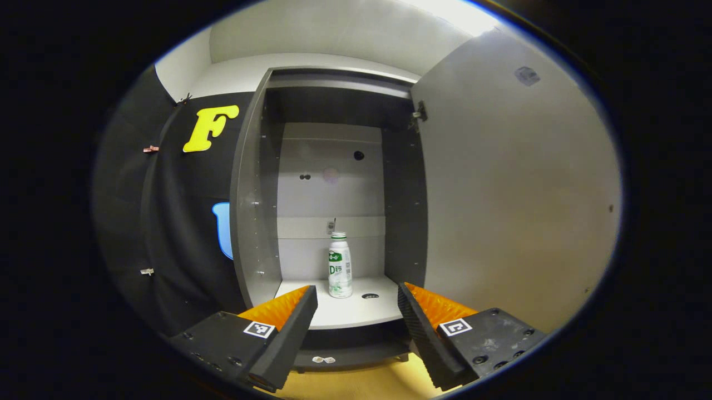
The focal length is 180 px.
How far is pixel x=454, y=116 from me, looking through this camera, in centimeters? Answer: Approximately 23.5cm
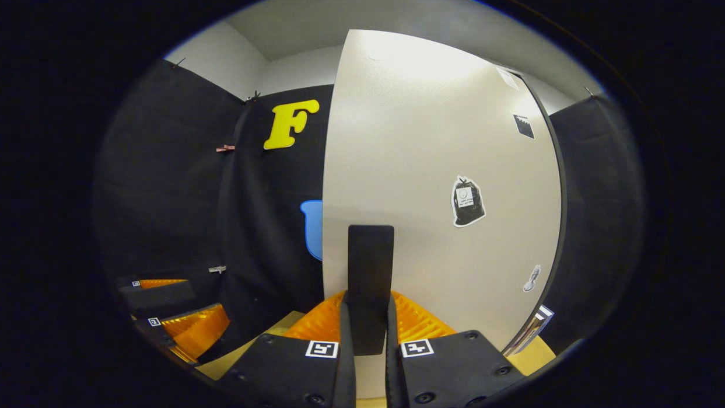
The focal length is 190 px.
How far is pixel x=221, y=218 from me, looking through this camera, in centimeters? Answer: Approximately 75.4cm
